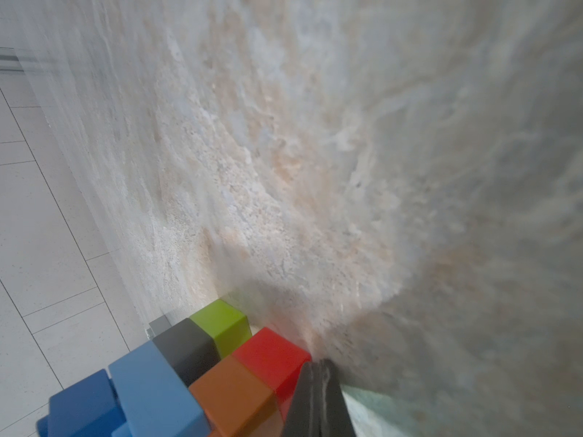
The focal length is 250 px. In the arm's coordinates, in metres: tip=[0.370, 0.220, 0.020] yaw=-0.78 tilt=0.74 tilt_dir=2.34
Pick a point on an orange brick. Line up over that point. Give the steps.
Orange brick: at (233, 393)
Where the gripper would land: (317, 370)
Gap right in the image ≈ -0.016 m
Gap up in the image ≈ 0.000 m
Image right, in the arm's axes = (cos(yaw), sin(yaw)) = (cos(-0.78), sin(-0.78)) = (0.711, -0.703)
Image up, in the arm's axes = (-sin(yaw), cos(yaw)) = (0.703, 0.711)
Move = gap right × image right + gap up × image up = -0.016 × (0.711, -0.703) + 0.000 × (0.703, 0.711) = (-0.011, 0.011) m
Target = tip + move = (0.370, 0.220) + (-0.011, 0.011) = (0.359, 0.231) m
Length of the move = √((-0.011)² + 0.011²) = 0.016 m
Lined up already (within 0.02 m)? 0.016 < 0.02, so yes
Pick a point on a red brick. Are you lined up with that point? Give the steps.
Red brick: at (272, 353)
Where the gripper would land: (317, 370)
Gap right in the image ≈ -0.019 m
Gap up in the image ≈ -0.002 m
Image right, in the arm's axes = (cos(yaw), sin(yaw)) = (cos(-0.78), sin(-0.78)) = (0.711, -0.703)
Image up, in the arm's axes = (-sin(yaw), cos(yaw)) = (0.703, 0.711)
Move = gap right × image right + gap up × image up = -0.019 × (0.711, -0.703) + (-0.002) × (0.703, 0.711) = (-0.015, 0.012) m
Target = tip + move = (0.370, 0.220) + (-0.015, 0.012) = (0.355, 0.232) m
Length of the move = √((-0.015)² + 0.012²) = 0.019 m
Lined up (within 0.02 m)? 0.019 < 0.02, so yes
